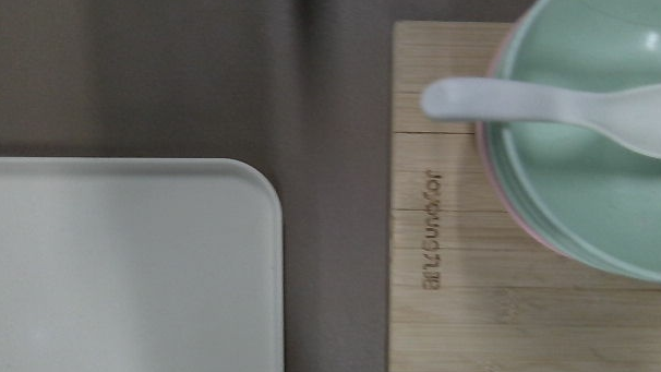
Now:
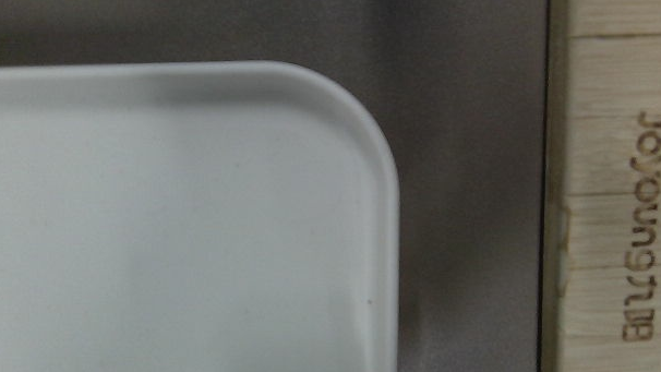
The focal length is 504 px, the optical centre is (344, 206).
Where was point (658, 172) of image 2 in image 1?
[438, 200]
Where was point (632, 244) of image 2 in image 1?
[426, 237]
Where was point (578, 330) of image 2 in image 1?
[399, 281]
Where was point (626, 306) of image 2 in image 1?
[424, 269]
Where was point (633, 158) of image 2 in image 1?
[424, 192]
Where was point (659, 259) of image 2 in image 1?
[440, 245]
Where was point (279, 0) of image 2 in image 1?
[253, 106]
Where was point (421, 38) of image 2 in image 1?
[324, 128]
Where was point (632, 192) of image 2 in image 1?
[424, 209]
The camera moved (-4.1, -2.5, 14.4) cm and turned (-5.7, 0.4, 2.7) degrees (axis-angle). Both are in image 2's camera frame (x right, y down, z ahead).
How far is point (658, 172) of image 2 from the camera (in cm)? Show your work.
Same point in image 1: (438, 200)
Lens distortion: small
Corrected for the turn = (438, 200) rotated by (5.7, -0.4, -2.7) degrees = (433, 145)
Shift in x = 433 − 658 = -225 px
Pixels from centre = 433 − 344 = 89 px
Depth = (focal length × move right − pixels from centre × move ahead) / shift = (504 × (-4.1) − 89 × 14.4) / (-225) = (-2066.4 − 1281.6) / (-225) = -3348 / (-225) = 14.9 cm
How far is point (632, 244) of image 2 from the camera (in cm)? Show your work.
Same point in image 1: (426, 237)
Lens distortion: small
Corrected for the turn = (426, 237) rotated by (5.7, -0.4, -2.7) degrees = (423, 183)
Shift in x = 423 − 632 = -209 px
Pixels from centre = 423 − 344 = 79 px
Depth = (focal length × move right − pixels from centre × move ahead) / shift = (504 × (-4.1) − 79 × 14.4) / (-209) = (-2066.4 − 1137.6) / (-209) = -3204 / (-209) = 15.3 cm
